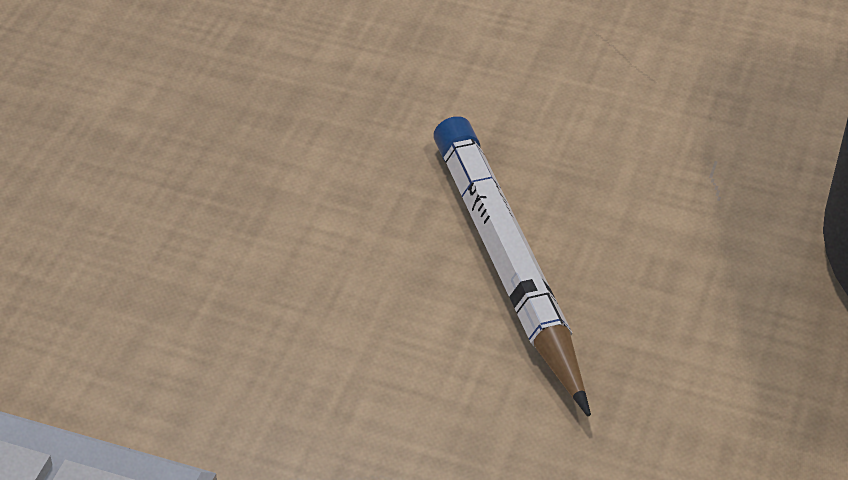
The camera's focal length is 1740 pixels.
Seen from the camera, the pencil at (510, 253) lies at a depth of 37 cm.
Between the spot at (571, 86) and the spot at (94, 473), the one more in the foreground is the spot at (94, 473).
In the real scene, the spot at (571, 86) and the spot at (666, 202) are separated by 4 cm, point to point.
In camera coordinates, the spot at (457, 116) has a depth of 40 cm.
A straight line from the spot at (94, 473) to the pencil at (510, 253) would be 10 cm long.
